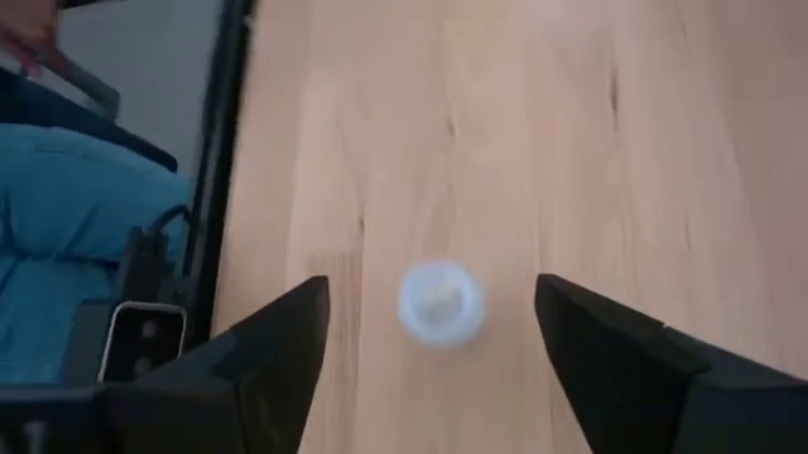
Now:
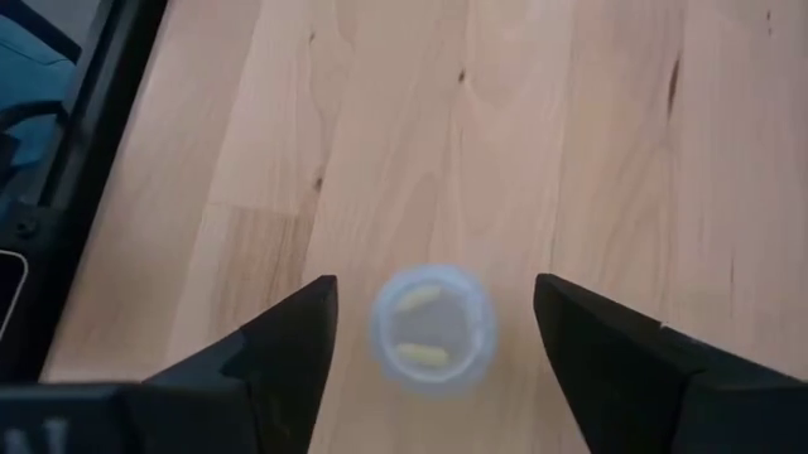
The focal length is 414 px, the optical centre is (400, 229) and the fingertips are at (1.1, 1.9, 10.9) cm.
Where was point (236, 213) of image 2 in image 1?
[309, 258]
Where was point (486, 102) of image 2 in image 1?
[473, 142]
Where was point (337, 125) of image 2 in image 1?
[367, 181]
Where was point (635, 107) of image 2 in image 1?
[587, 121]
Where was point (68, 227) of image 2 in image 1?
[203, 288]
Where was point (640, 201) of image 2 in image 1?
[604, 194]
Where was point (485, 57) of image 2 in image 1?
[464, 108]
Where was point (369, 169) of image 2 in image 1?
[395, 207]
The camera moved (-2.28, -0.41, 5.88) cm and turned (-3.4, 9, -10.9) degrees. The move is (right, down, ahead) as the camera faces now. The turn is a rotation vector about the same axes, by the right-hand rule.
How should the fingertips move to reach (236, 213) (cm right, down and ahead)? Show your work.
In image 1: (309, 258)
Lens distortion: small
Corrected for the turn = (309, 258) rotated by (3.4, -9, 10.9) degrees = (237, 209)
Parallax in y = 209 − 213 = -4 px, too small to triangulate
Depth by eye ≈ 16.7 cm
Right of the camera = (x − centre x) × depth / focal length = (236 − 400) × 16.7 / 414 = -6.6 cm
Down from the camera = (y − centre y) × depth / focal length = (213 − 229) × 16.7 / 414 = -0.6 cm
Offset = (right, down, depth) − fingertips = (-6.6, -0.6, 16.7) − (1.1, 1.9, 10.9) = (-7.7, -2.5, 5.8) cm
Between the fingers? no
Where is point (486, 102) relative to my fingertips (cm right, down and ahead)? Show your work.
In image 1: (473, 142)
Lens distortion: small
Corrected for the turn = (473, 142) rotated by (3.4, -9, 10.9) degrees = (425, 127)
Parallax in x = 425 − 486 = -61 px
Pixels from centre = 425 − 400 = 25 px
Depth = (focal length × move right − pixels from centre × move ahead) / parallax = (414 × (-2.28) − 25 × 5.88) / (-61) = (-943.92 − 147) / (-61) = -1090.92 / (-61) = 17.9 cm
Right of the camera = (x − centre x) × depth / focal length = (486 − 400) × 17.9 / 414 = 3.7 cm
Down from the camera = (y − centre y) × depth / focal length = (102 − 229) × 17.9 / 414 = -5.5 cm
Offset = (right, down, depth) − fingertips = (3.7, -5.5, 17.9) − (1.1, 1.9, 10.9) = (2.6, -7.4, 7.0) cm
Between the fingers? no
